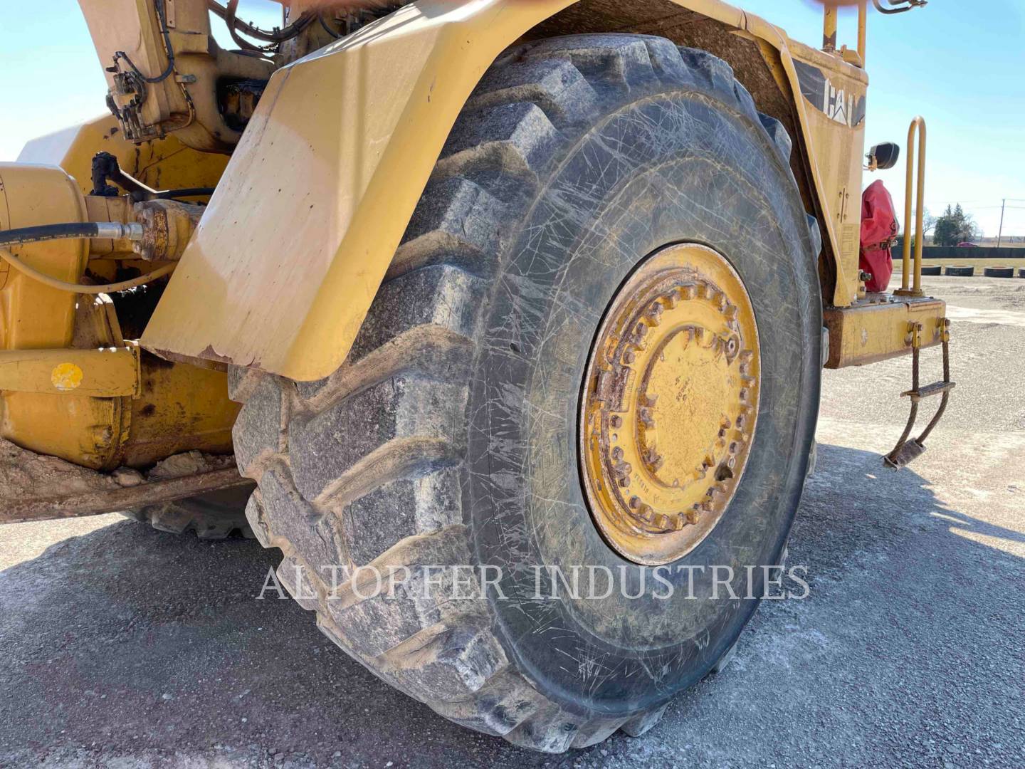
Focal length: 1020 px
| nearest to cam (the tire sidewall|the metal bracket at 920,394) | the tire sidewall |
| larger camera distance the yellow wheel rim or the surface at 498,213 | the yellow wheel rim |
| depth to the vertical handrail at 918,211 | 4.8 meters |
| depth to the surface at 329,126 | 2.4 meters |
| the surface at 185,626 observed depth | 3.5 meters |
| depth of the surface at 287,635 | 3.4 meters |
| the vertical handrail at 918,211 / the tire sidewall at 547,368 distance | 3.0 meters |
